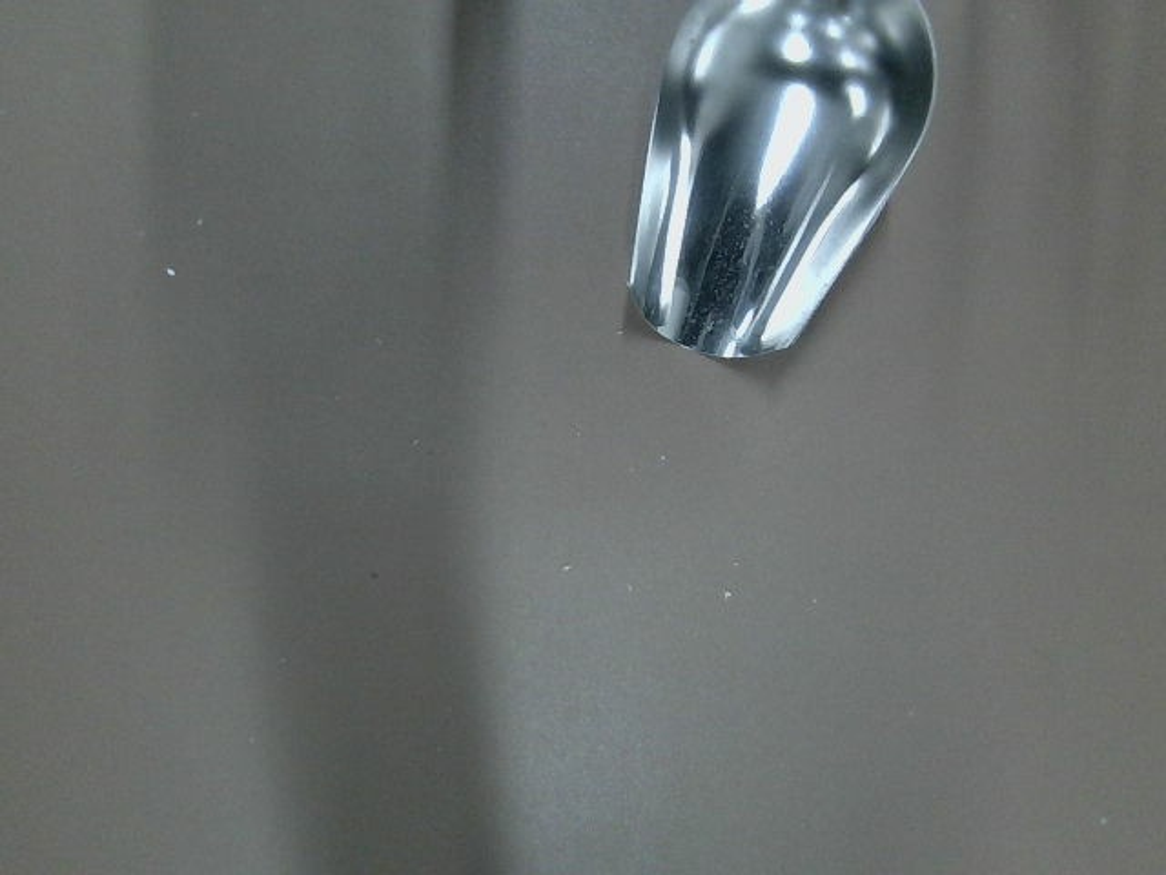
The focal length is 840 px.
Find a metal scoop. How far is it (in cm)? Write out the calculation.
Location: (795, 101)
Opposite edges: (651, 147), (891, 192)
Span in the image = sqrt((891 - 651)^2 + (192 - 147)^2) = 244 px
Actual span ≈ 9.2 cm
Distance = focal length * actual span / span in the image = 840 * 9.2 / 244 = 31.7 cm
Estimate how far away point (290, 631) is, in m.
0.348
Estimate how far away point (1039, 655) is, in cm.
35.3
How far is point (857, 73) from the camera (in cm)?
30.9
